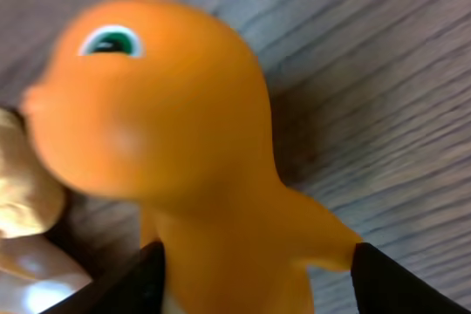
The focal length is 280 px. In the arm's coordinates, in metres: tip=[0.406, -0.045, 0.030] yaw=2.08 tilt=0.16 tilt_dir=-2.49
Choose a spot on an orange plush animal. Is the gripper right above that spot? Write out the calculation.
Orange plush animal: pixel (146, 107)
Where the gripper would land: (255, 259)
Offset right in the image ~ -0.022 m
Offset up in the image ~ 0.053 m
Image right, in the arm's axes = (cos(yaw), sin(yaw)) = (cos(2.08), sin(2.08)) = (-0.487, 0.873)
Image up, in the arm's axes = (-sin(yaw), cos(yaw)) = (-0.873, -0.487)
Move = offset right * image right + offset up * image up = -0.022 * (-0.487, 0.873) + 0.053 * (-0.873, -0.487) = (-0.036, -0.045) m
Goal = tip + move = (0.406, -0.045) + (-0.036, -0.045) = (0.370, -0.090) m
Distance to move = sqrt((-0.036)**2 + (-0.045)**2) = 0.058 m
Lined up (within 0.02 m)? 0.058 >= 0.02, so no
